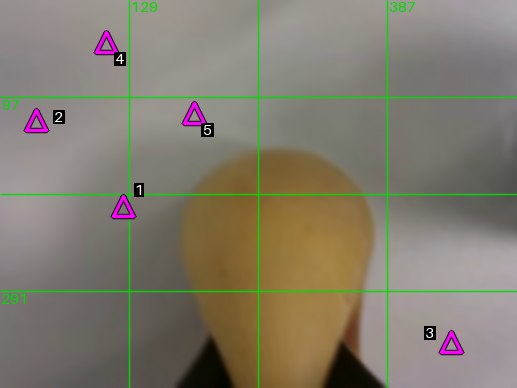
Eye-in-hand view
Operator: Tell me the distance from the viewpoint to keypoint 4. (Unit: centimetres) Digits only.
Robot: 11.4
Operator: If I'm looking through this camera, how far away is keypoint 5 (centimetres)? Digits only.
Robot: 11.7
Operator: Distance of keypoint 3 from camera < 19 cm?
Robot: yep
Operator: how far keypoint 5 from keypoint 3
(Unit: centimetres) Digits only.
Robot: 8.8
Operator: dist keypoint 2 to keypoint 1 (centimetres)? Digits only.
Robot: 2.8
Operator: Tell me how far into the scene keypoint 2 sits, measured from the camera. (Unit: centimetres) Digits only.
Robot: 11.6
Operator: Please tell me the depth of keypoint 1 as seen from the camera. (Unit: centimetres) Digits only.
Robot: 11.9
